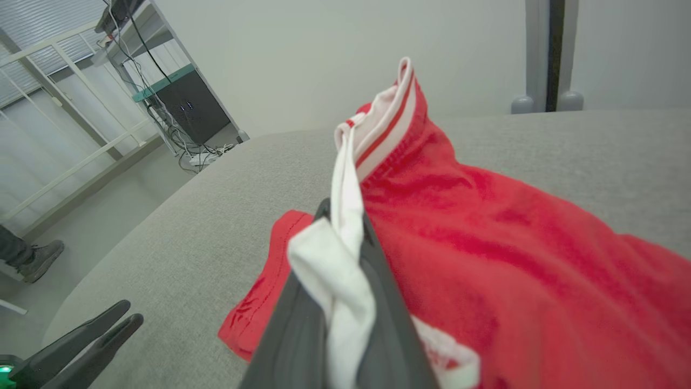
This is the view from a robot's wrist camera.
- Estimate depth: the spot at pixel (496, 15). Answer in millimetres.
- 455 millimetres.
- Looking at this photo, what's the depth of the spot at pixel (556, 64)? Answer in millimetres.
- 462 millimetres.
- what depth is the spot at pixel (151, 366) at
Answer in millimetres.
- 207 millimetres.
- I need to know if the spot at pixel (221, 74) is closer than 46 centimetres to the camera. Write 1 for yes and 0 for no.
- 0
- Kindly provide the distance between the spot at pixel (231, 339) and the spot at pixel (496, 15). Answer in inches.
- 23.8 inches.
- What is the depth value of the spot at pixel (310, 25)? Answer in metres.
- 0.624 metres.
